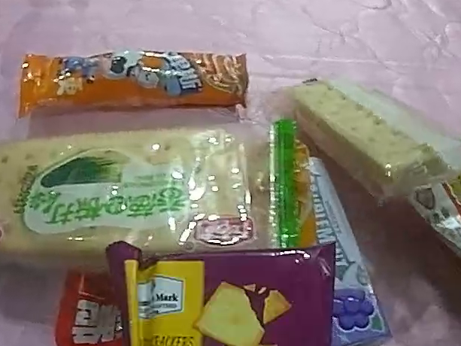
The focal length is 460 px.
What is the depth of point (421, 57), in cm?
26.5
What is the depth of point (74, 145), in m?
0.175
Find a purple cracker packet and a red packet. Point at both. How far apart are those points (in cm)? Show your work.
Purple cracker packet: at (226, 338), depth: about 12.0 cm
Red packet: at (89, 314), depth: about 15.9 cm
Offset in the image plane: about 4.9 cm
Depth offset = 15.9 - 12.0 = 3.9 cm
Total distance = sqrt(offset in the image plane^2 + depth offset^2) = sqrt(4.9^2 + 3.9^2) = 6.3 cm
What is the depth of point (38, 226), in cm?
15.7
